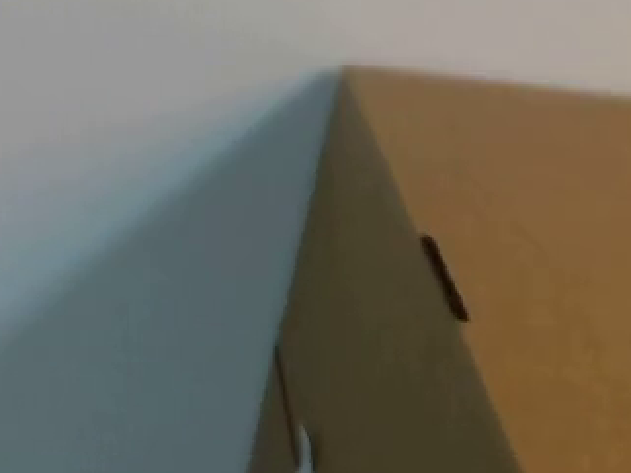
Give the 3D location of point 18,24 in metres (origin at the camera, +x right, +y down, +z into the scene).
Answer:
(-0.117, -0.083, 0.476)

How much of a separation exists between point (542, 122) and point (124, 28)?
0.17m

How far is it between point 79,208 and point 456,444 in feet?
0.81

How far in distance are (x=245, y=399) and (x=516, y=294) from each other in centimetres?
25.8

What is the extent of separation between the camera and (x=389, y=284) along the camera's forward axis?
0.41m

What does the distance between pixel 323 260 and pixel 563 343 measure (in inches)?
6.94

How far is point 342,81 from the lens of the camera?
1.645ft

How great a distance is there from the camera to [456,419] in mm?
333

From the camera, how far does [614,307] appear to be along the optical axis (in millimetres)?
367

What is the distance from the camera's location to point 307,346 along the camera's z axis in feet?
1.70

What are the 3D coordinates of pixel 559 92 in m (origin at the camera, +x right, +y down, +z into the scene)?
(0.107, -0.062, 0.527)

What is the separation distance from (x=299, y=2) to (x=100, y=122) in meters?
0.10

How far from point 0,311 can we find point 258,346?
0.403 ft

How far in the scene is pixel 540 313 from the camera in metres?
0.36

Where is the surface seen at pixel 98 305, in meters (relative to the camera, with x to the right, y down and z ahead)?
(-0.101, 0.032, 0.549)

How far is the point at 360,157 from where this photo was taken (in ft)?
1.52

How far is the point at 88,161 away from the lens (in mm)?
508

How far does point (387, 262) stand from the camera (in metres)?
0.41
